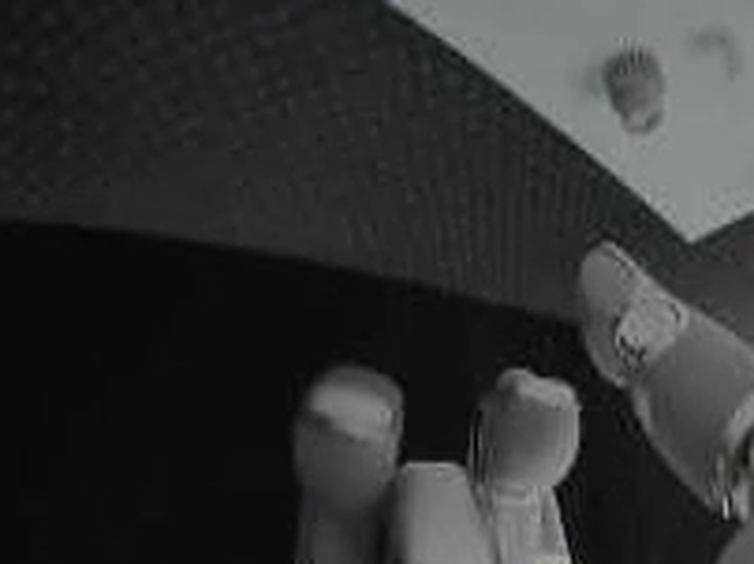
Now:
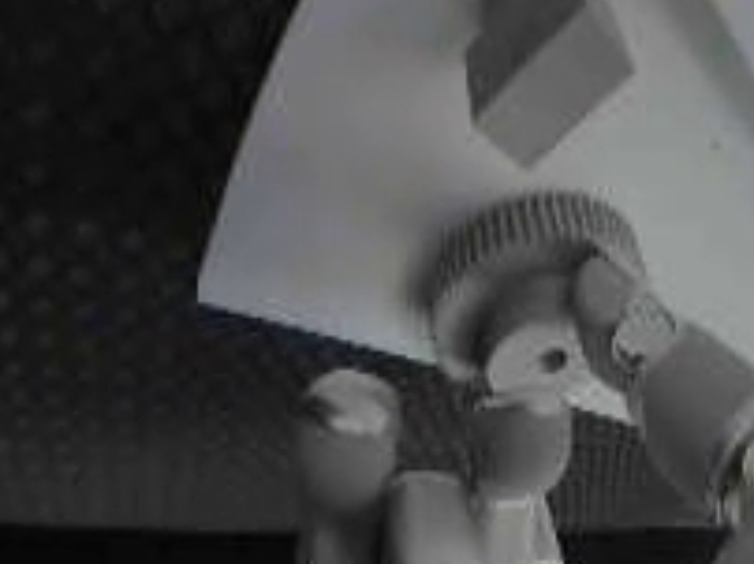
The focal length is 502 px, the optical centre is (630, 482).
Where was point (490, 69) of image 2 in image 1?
moved
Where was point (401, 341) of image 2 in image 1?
out of view
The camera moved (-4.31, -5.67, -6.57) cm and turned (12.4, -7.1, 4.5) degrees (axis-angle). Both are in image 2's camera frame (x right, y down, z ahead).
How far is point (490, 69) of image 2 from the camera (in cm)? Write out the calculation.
Same point in image 1: it moved, so can't triangulate
Depth ~ 5.8 cm
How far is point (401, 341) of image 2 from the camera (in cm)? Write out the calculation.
Same point in image 1: out of view, so can't triangulate
Depth ~ 13.2 cm
